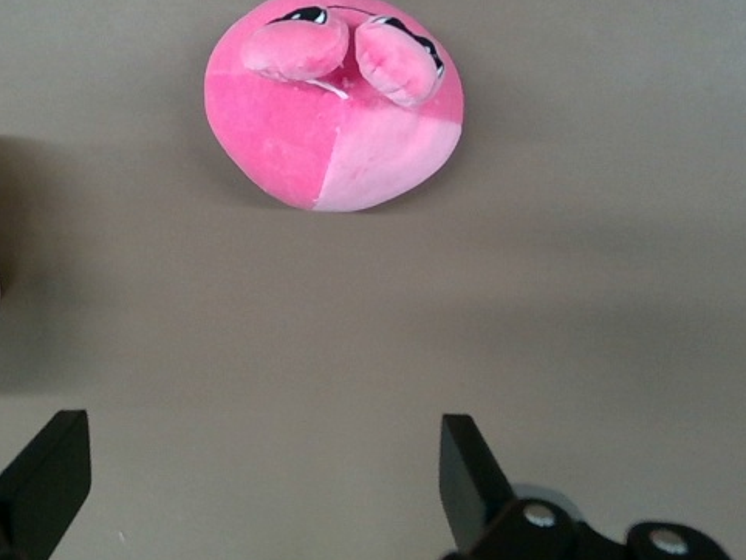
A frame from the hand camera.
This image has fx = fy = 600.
<question>Could you tell me how far to the left or right the toy at pixel (335, 99) is from the fingers, in millimeters? Return JSON. Use signs: + is right.</question>
<answer>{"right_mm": 28}</answer>
<question>In the tool frame, where vertically is the toy at pixel (335, 99) compared with the gripper's line of pointing, in millimeters? Return JSON. Positive means down.</question>
<answer>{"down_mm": -104}</answer>
<question>Along the gripper's pointing direction, would the toy at pixel (335, 99) lie beyond a 400 mm advance? Return JSON.</question>
<answer>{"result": false}</answer>
